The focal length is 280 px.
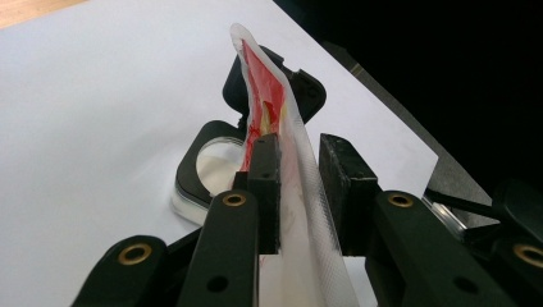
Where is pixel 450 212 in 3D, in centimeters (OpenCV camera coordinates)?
(87.3, 29.2, 133.5)

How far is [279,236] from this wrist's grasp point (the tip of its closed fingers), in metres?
0.034

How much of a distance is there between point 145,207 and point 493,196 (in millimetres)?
426

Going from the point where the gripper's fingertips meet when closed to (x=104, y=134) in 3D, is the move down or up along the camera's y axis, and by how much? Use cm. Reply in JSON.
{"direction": "up", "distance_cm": 2.5}

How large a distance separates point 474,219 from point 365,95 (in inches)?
52.25

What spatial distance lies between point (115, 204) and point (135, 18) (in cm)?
23.8

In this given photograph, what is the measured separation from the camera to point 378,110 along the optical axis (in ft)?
1.473

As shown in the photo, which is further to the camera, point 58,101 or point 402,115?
point 402,115

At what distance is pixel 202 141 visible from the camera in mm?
231

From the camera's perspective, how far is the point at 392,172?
16.07 inches

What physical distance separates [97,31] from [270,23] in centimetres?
24.2

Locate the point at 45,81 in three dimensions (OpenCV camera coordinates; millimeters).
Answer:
(-229, -73, 280)

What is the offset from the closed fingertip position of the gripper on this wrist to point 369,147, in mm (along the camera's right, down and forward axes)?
(136, -14, 297)

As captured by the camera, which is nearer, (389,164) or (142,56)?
(142,56)

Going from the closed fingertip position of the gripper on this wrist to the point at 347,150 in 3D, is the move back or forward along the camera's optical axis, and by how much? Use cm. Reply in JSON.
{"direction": "back", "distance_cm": 1.7}

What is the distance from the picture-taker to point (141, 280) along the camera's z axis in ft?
0.174

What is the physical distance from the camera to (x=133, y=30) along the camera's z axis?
1.122ft

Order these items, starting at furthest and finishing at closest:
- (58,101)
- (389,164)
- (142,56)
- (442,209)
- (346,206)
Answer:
1. (442,209)
2. (389,164)
3. (142,56)
4. (58,101)
5. (346,206)

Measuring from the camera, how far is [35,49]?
0.947 ft

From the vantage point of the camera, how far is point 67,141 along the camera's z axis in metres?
0.266

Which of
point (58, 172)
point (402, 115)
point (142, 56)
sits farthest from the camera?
point (402, 115)

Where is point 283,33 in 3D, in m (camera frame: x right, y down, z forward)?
(0.021, -0.189, 0.440)

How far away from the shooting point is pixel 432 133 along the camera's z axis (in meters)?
1.154

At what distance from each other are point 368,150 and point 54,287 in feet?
1.261

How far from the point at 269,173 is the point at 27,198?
26.1 centimetres

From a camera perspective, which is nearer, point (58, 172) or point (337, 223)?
point (337, 223)

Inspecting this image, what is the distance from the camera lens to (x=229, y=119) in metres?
0.343
